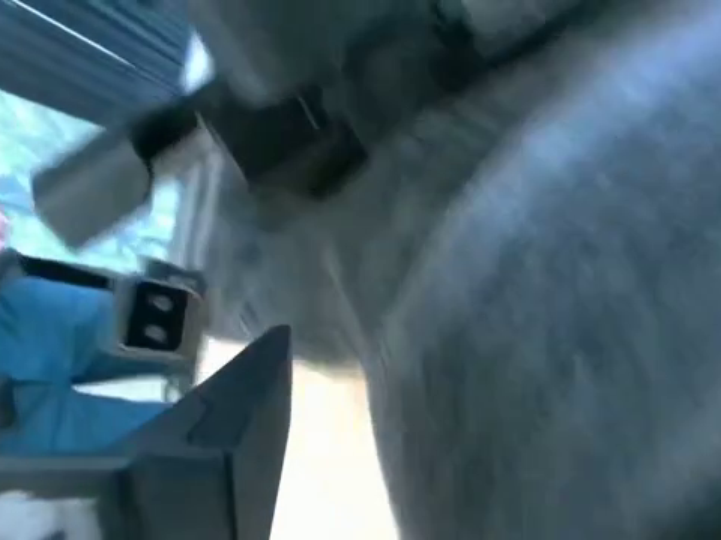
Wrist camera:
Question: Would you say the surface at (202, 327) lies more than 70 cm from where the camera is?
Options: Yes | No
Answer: No

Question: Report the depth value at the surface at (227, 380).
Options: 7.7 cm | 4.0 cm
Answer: 7.7 cm

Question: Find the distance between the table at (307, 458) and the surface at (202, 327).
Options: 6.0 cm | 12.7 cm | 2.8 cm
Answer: 12.7 cm

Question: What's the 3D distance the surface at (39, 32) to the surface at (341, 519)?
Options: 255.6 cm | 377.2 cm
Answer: 255.6 cm

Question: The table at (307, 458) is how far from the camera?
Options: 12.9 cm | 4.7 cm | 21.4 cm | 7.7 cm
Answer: 21.4 cm

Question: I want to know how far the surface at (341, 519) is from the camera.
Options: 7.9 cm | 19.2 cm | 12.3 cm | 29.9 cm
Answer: 19.2 cm

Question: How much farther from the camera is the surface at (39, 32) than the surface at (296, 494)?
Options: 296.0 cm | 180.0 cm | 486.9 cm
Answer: 180.0 cm

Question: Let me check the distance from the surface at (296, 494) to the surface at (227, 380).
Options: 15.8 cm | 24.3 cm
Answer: 15.8 cm

